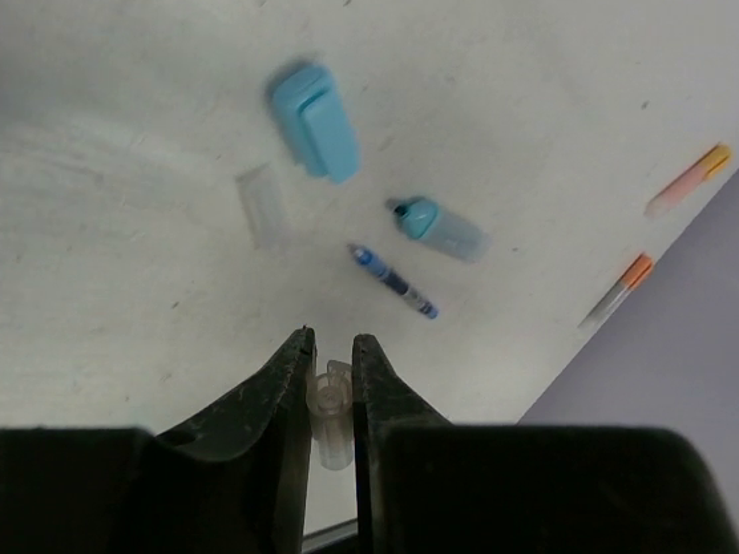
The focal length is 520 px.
Question: What margin of depth does the spot at (665, 33) have over the spot at (265, 358)? No need to be exact.
Answer: ~6 centimetres

Question: What's the 3D distance the spot at (665, 33) to the spot at (564, 170)? No need to be exact.
Answer: ~10 centimetres

Question: distance the spot at (265, 358) and the spot at (573, 84)
No need to be exact.
Answer: ~24 centimetres

Question: Tell me how far into the scene the spot at (564, 170) sits, measured from the camera. No need to be exact.
Answer: ~37 centimetres

Question: In this image, which is closer: the spot at (621, 409) or the spot at (485, 283)?
Answer: the spot at (485, 283)

Question: In three-dimensional space, how far apart are the spot at (621, 409) and the spot at (738, 168)? No need to be exact.
Answer: ~36 centimetres

Question: Tell me how far into the scene the spot at (738, 168) sits, measured from the camera. No need to be exact.
Answer: ~68 centimetres

